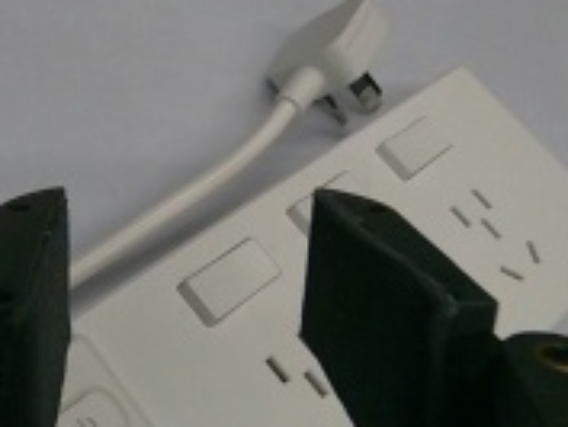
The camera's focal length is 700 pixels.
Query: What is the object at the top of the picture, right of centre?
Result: It is a white electrical plug with metal prongs, attached to a white cord.
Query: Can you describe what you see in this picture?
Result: Two dark gripper fingers are over a white power strip with switches and sockets, and a white plug on a cord lies beside it on a pale grey surface.
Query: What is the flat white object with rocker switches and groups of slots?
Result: A power strip
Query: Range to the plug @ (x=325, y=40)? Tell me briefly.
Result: It's 9.6 inches away.
